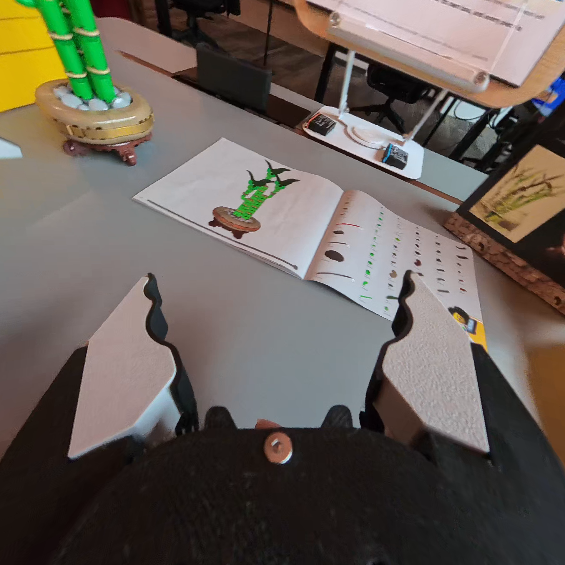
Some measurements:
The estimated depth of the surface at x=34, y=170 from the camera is 24 cm.
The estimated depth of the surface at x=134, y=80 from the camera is 40 cm.
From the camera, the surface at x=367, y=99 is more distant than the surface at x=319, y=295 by 258 cm.
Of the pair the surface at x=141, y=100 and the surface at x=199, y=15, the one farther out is the surface at x=199, y=15.
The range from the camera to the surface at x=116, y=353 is 8 cm.
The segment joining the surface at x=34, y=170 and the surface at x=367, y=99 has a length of 352 cm.
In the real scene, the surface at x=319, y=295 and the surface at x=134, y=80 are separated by 48 cm, point to point.
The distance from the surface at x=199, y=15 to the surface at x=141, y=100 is 305 cm.
